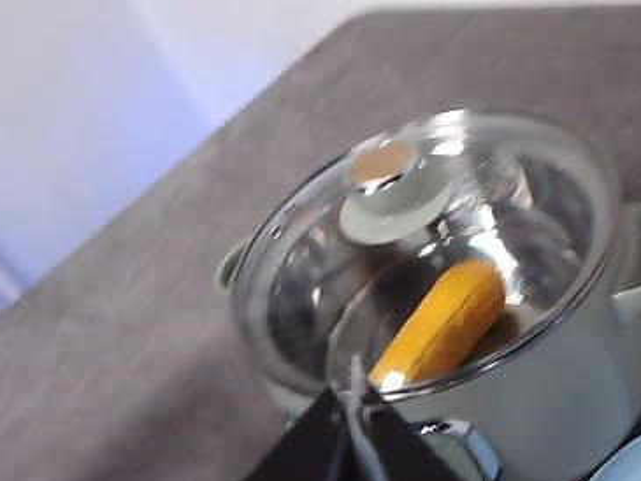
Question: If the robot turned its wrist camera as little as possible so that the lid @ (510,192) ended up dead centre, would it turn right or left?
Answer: right

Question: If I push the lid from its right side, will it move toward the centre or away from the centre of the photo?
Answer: toward the centre

